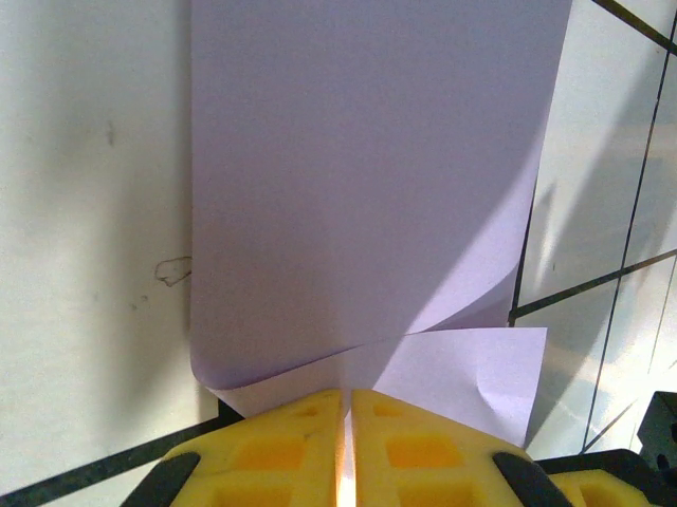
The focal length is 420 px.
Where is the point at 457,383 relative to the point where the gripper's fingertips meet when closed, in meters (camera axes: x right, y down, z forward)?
(0.033, 0.002, 0.024)

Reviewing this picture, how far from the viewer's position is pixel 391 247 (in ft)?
0.311

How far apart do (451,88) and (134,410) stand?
0.090 m

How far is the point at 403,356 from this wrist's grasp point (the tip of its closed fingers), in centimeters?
2.1

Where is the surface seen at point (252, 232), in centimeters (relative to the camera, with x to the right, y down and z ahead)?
(-1.4, -0.4, 7.2)

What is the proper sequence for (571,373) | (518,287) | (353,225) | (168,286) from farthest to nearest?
(571,373) → (518,287) → (353,225) → (168,286)

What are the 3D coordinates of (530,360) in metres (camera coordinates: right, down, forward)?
(0.059, 0.032, 0.126)

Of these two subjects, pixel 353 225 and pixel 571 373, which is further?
pixel 571 373

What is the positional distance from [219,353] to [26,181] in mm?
38

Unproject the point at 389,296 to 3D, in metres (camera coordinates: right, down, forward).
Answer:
(0.012, 0.009, 0.098)

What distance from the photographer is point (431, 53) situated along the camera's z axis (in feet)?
0.292

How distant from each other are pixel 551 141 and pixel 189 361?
4.78 inches

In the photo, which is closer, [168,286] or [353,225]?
[168,286]

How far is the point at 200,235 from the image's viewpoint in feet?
0.215

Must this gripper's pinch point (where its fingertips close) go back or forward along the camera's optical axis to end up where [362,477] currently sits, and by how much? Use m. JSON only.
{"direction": "back", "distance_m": 0.035}

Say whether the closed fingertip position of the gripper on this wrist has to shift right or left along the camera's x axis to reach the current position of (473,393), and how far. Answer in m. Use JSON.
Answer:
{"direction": "right", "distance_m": 0.038}

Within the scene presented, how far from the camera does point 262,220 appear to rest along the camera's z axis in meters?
0.072

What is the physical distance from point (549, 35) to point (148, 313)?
12.4cm

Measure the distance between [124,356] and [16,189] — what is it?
0.088 feet

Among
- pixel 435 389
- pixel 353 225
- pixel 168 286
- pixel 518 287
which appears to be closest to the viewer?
pixel 168 286

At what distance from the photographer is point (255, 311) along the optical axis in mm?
75

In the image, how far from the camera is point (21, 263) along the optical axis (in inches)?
2.04

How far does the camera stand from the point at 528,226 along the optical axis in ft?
0.430

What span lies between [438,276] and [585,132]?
84 mm

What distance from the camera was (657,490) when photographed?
0.398 feet

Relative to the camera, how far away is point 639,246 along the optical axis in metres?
0.208
